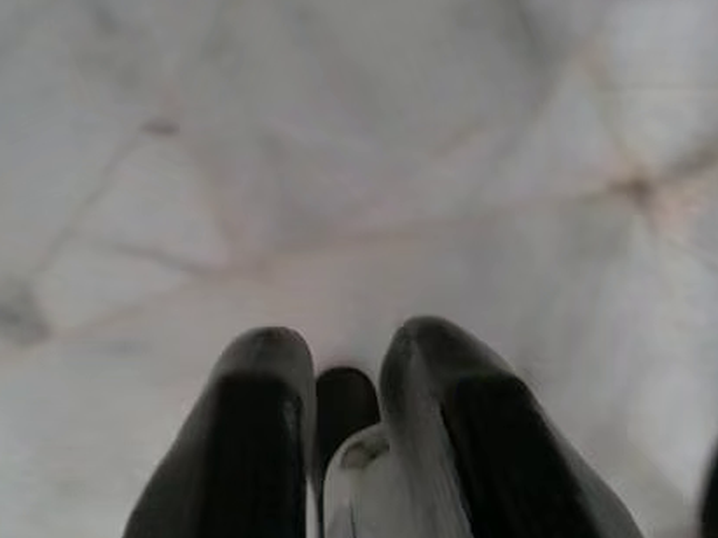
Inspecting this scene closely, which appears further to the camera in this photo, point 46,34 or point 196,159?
point 46,34

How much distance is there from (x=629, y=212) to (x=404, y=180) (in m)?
0.212

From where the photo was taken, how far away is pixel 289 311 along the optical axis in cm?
66.6

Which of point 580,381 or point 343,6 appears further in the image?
point 343,6

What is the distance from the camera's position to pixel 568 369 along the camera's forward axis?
0.669m

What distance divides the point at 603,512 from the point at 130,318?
644mm

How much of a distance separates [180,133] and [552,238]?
373mm

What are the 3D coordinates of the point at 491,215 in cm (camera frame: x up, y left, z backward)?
(5.0, -12.3, -68.4)

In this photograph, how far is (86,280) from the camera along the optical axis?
0.669 m

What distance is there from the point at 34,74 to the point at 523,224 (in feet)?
1.780

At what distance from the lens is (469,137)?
2.297 feet

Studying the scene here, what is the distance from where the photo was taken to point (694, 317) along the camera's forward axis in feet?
2.229

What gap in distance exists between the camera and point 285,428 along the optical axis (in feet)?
0.225

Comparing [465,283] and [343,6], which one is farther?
[343,6]

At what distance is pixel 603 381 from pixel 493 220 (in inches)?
7.03

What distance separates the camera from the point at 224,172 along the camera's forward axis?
687mm

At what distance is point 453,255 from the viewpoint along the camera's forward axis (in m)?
0.677

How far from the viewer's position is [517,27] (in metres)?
0.745

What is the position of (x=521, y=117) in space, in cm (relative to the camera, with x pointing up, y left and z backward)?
(14.5, -15.5, -70.6)

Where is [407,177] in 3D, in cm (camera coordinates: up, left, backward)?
(8.7, -4.5, -68.9)

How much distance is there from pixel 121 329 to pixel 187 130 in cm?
20.7
